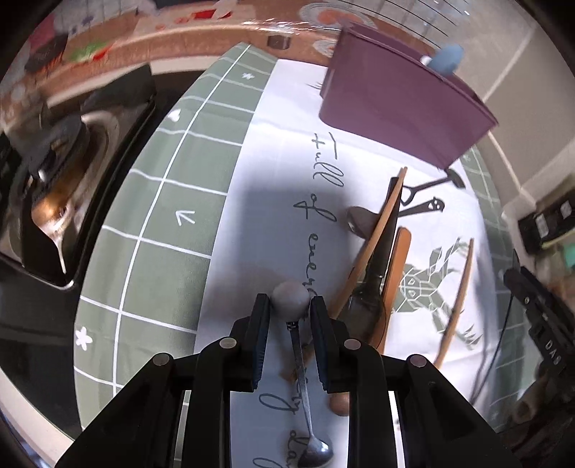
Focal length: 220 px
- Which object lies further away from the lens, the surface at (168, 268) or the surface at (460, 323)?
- Looks like the surface at (460, 323).
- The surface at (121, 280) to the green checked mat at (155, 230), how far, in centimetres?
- Roughly 3.9 centimetres.
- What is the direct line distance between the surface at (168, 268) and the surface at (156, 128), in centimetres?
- Estimated: 13.2 centimetres.
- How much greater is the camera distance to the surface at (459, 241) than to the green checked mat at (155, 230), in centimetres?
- Just about 5.8 centimetres.
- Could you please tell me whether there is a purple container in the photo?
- Yes, there is.
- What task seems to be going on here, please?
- The gripper seems to be picking up or placing a utensil with a round, pale end among other utensils.
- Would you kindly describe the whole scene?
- A black gripper reaches over a white and green cloth with a line pattern and some dark script-like markings. Several wooden and dark utensils lie on the cloth, near a purple container. A metallic, dark-edged area that looks like part of a stove is on the left.
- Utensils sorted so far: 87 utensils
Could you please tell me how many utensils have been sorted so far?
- 87 utensils
